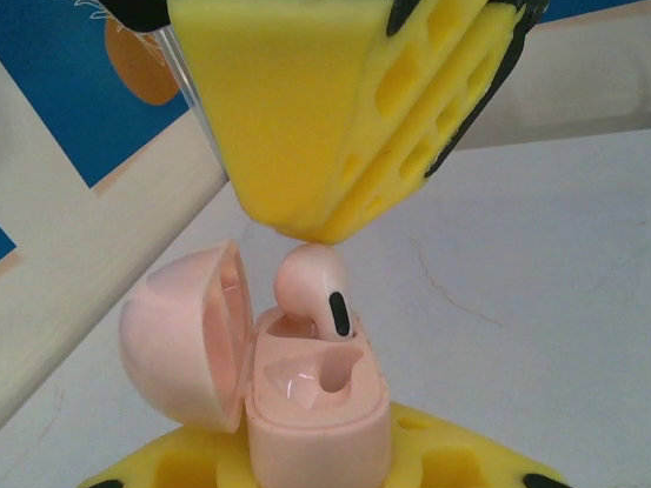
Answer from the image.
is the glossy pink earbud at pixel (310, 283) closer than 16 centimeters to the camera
yes
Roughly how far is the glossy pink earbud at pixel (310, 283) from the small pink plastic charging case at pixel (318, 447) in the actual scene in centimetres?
2.8 centimeters
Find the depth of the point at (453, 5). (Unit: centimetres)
6.8 centimeters
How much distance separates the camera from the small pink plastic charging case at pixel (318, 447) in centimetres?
5.6 centimeters
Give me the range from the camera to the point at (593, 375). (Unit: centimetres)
32.6 centimeters
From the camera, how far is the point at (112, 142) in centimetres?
66.0 centimeters
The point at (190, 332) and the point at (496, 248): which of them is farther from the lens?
the point at (496, 248)
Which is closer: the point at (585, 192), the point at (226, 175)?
the point at (585, 192)
